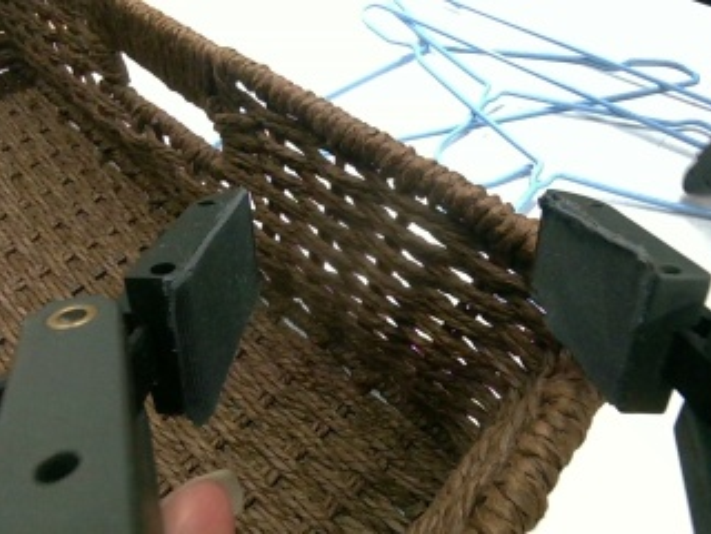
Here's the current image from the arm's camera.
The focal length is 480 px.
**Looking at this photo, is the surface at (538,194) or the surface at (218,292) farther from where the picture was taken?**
the surface at (538,194)

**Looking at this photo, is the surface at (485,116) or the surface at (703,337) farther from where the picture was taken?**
the surface at (485,116)

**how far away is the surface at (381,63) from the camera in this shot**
around 0.374 metres

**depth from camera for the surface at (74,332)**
around 0.070 metres

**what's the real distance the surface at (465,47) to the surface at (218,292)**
around 0.379 metres

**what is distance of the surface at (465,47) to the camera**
around 0.399 metres

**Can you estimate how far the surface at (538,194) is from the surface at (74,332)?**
around 0.278 metres

